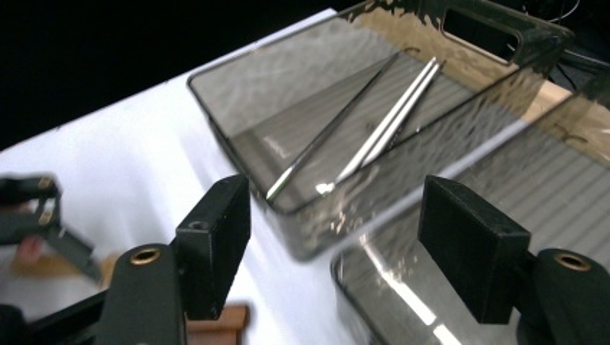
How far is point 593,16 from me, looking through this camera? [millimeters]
Approximately 1213 mm.

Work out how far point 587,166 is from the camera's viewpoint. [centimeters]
Approximately 24.8 cm.

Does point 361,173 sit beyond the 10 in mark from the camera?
No.

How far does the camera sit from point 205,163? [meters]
Approximately 0.294 m.

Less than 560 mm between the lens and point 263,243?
Yes.

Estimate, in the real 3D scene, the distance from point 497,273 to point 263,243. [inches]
Approximately 7.4 in.

